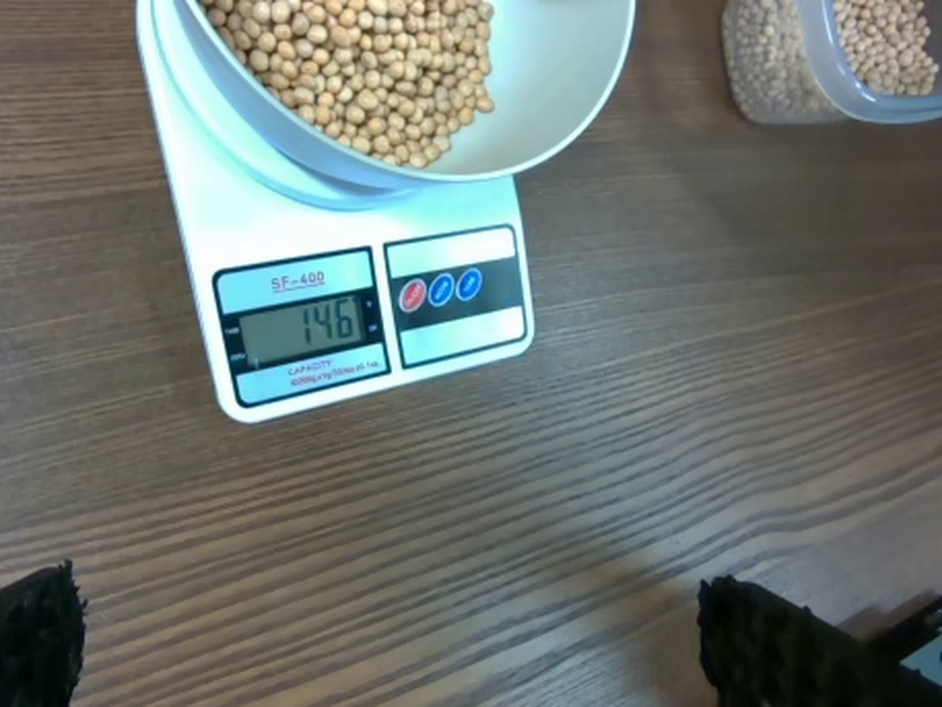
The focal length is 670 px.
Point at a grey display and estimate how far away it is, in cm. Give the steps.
Position in the image: (308, 328)
Opposite edges: (243, 343), (362, 315)
Apparent size = √((362 - 243)² + (343 - 315)²) = 122 px
Real size ≈ 5.1 cm
Depth = focal length × real size / apparent size = 670 × 5.1 / 122 = 28.0 cm
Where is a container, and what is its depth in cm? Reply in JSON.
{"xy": [798, 85], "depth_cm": 36.0}
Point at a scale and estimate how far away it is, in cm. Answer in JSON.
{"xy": [361, 281], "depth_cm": 28.2}
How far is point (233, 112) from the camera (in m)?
0.240
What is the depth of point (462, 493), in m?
0.323
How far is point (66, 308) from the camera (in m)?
0.255
